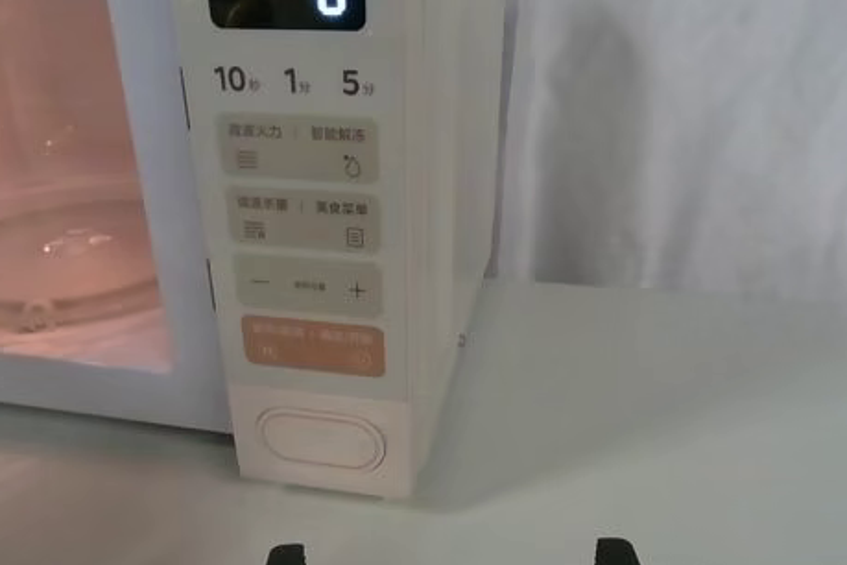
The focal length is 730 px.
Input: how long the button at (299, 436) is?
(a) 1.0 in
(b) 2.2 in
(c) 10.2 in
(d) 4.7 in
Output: b
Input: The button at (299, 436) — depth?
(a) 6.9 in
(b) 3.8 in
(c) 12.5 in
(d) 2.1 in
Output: c
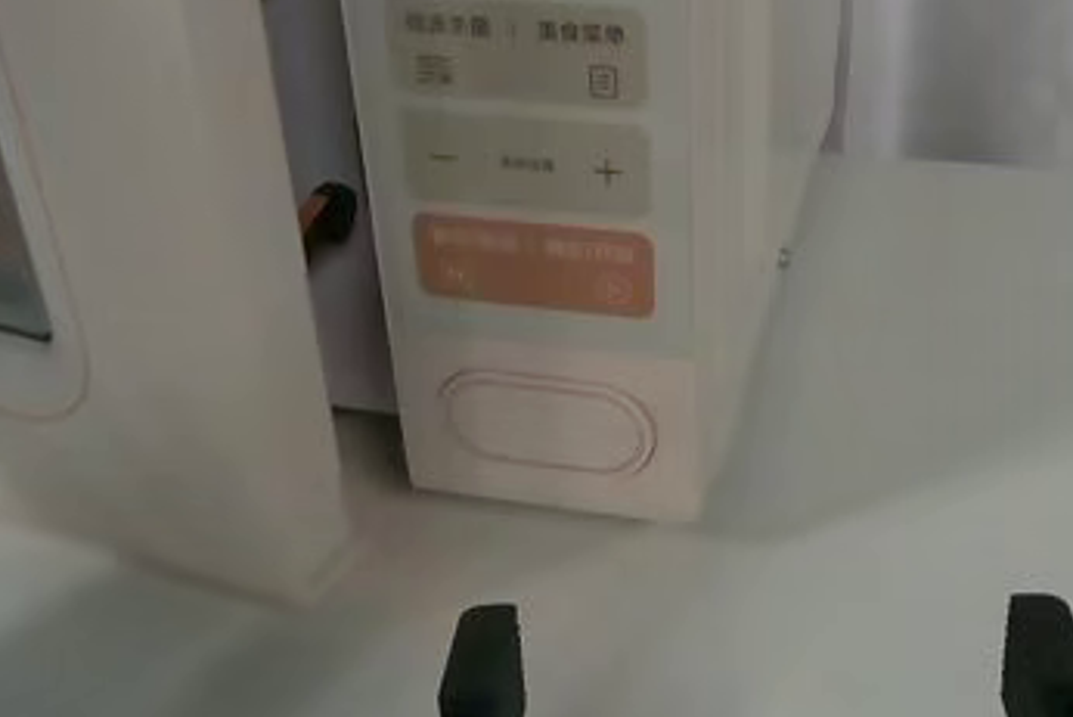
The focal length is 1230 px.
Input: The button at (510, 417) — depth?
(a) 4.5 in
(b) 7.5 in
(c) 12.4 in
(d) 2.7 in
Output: c
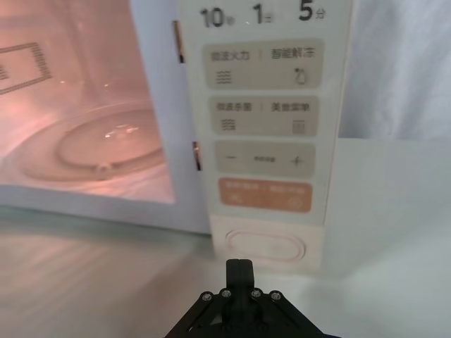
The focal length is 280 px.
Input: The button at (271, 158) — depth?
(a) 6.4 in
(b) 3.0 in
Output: a
